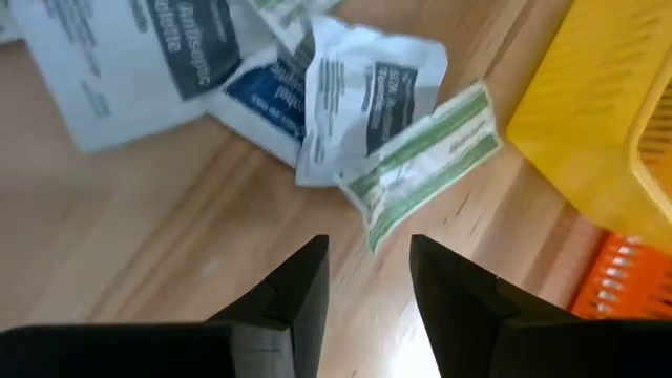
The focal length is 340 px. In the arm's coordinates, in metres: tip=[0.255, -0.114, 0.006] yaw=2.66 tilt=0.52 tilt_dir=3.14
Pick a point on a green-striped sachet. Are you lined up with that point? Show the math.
Green-striped sachet: pixel (425, 162)
Where the gripper would land: (347, 234)
Offset right in the image ≈ 0.027 m
Offset up in the image ≈ 0.026 m
Image right, in the arm's axes = (cos(yaw), sin(yaw)) = (cos(2.66), sin(2.66)) = (-0.886, 0.463)
Image up, in the arm's axes = (-sin(yaw), cos(yaw)) = (-0.463, -0.886)
Move = offset right × image right + offset up × image up = 0.027 × (-0.886, 0.463) + 0.026 × (-0.463, -0.886) = (-0.036, -0.011) m
Goal = tip + move = (0.255, -0.114) + (-0.036, -0.011) = (0.219, -0.125) m
Length of the move = √((-0.036)² + (-0.011)²) = 0.038 m
Lined up (within 0.02 m)? 0.038 ≥ 0.02, so no
